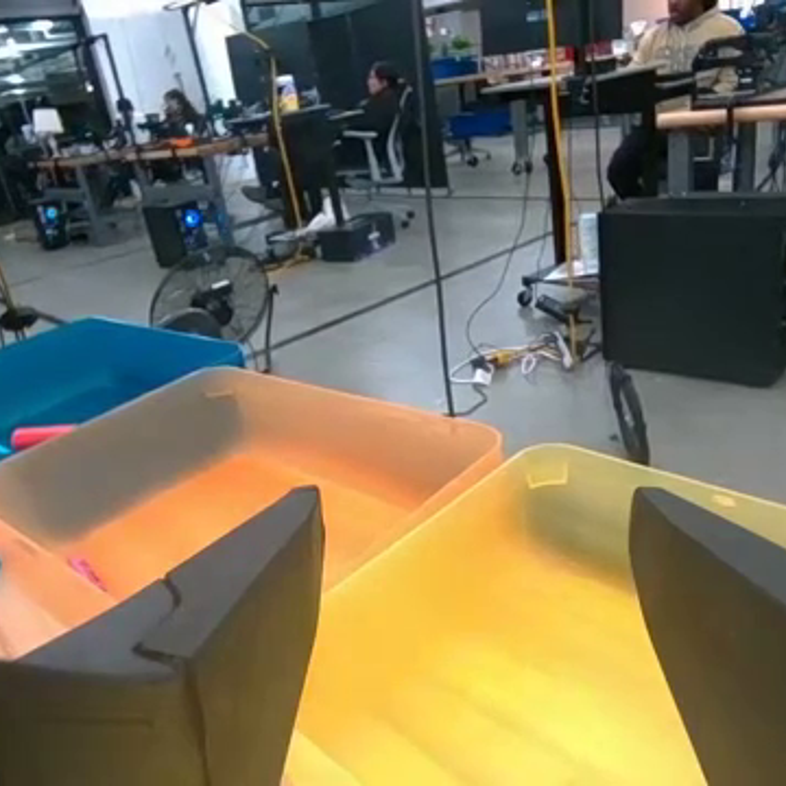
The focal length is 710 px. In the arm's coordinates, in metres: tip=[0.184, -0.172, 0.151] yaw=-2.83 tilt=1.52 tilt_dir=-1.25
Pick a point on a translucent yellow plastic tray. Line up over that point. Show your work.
Translucent yellow plastic tray: at (487, 680)
Spot straight below the gripper: below the image
Gap right in the image ~ 0.000 m
Gap up in the image ~ 0.133 m
Image right, in the arm's axes = (cos(yaw), sin(yaw)) = (cos(-2.83), sin(-2.83)) = (-0.952, -0.307)
Image up, in the arm's axes = (-sin(yaw), cos(yaw)) = (0.307, -0.952)
Move = gap right * image right + gap up * image up = 0.000 * (-0.952, -0.307) + 0.133 * (0.307, -0.952) = (0.041, -0.127) m
Target = tip + move = (0.184, -0.172) + (0.041, -0.127) = (0.225, -0.299) m
Length of the move = sqrt(0.041**2 + (-0.127)**2) = 0.133 m
Lined up before the move (within 0.02 m)? 0.133 >= 0.02, so no
